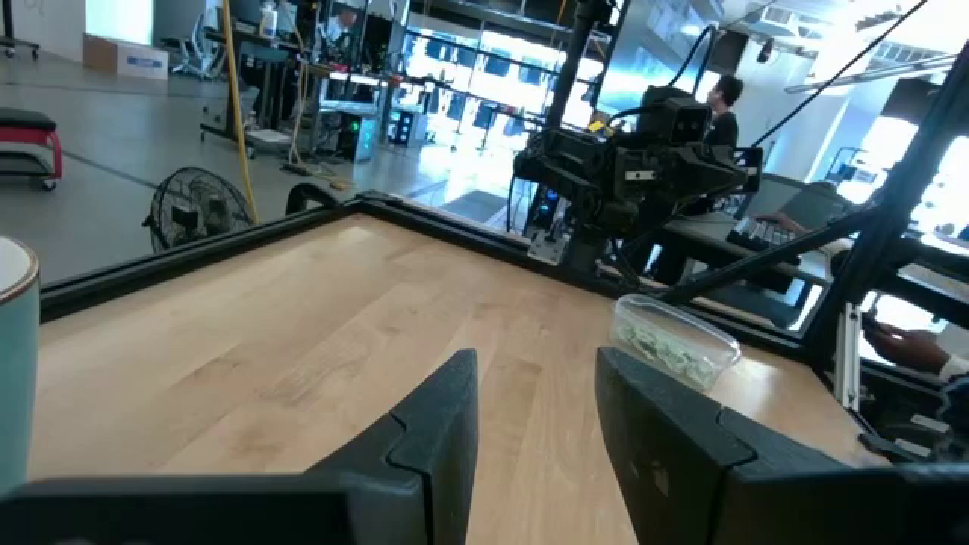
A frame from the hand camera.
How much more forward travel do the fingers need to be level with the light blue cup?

9.9cm

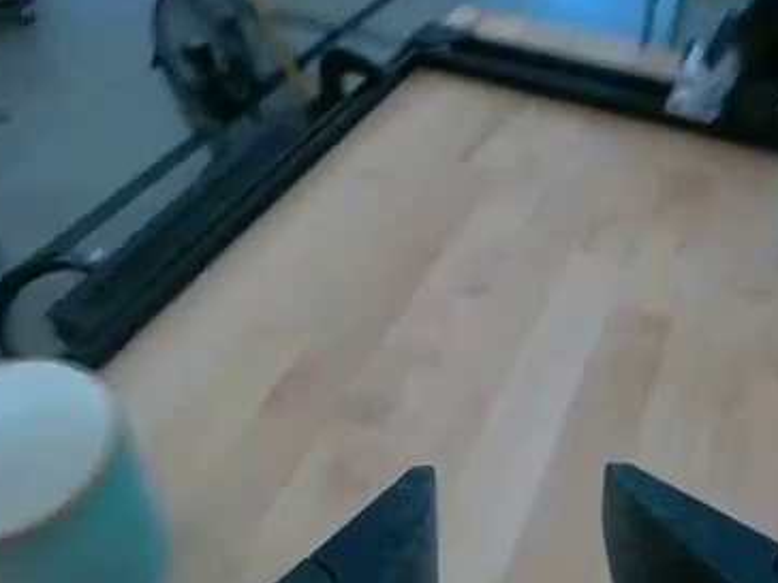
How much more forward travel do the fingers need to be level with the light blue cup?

15.1cm

